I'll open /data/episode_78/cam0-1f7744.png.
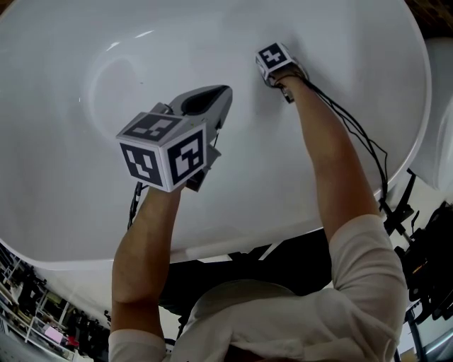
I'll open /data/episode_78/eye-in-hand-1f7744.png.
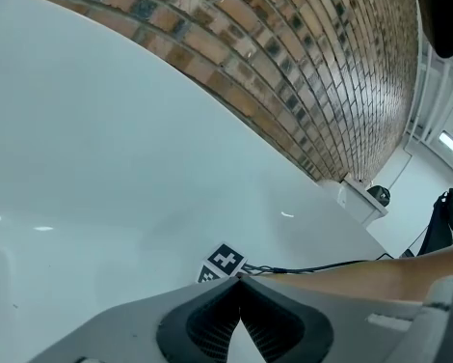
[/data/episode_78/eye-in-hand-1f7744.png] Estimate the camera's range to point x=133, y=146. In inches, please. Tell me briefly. 11.3 inches, roughly.
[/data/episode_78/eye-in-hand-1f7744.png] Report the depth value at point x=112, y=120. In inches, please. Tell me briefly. The camera is 9.5 inches from point x=112, y=120.
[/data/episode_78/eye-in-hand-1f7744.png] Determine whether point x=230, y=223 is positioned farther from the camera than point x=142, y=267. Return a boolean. True
